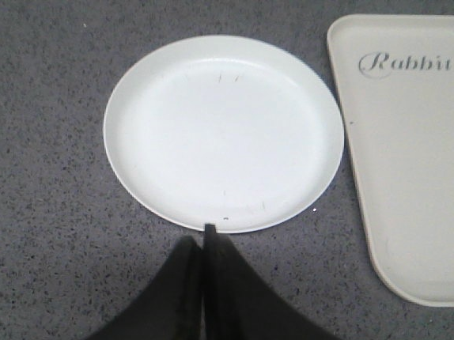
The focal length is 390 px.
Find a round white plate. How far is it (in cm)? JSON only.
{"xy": [225, 130], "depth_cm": 31.9}
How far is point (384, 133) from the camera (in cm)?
31.8
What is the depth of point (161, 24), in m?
0.382
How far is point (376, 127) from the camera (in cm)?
32.0
